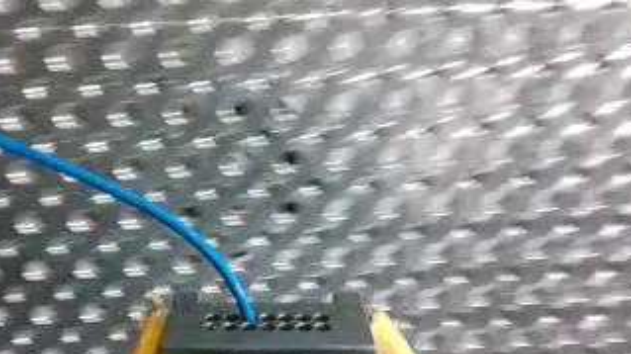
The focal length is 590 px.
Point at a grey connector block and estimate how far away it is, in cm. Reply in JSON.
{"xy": [299, 351], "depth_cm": 11.0}
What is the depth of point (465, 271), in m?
0.24
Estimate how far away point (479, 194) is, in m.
0.23
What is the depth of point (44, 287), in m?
0.24
